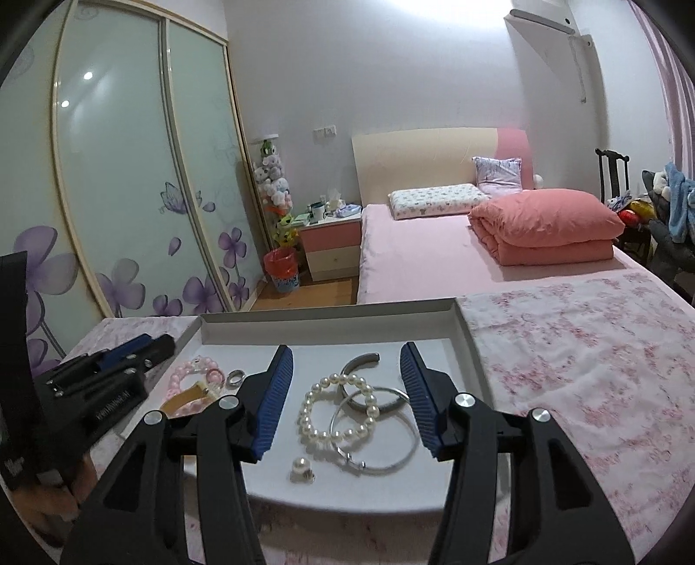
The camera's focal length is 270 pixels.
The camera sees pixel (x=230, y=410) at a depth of 0.07 metres.
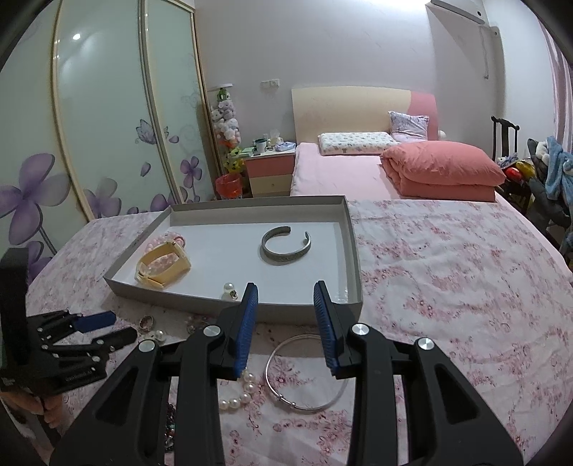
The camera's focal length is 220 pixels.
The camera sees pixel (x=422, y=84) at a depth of 1.51 metres.
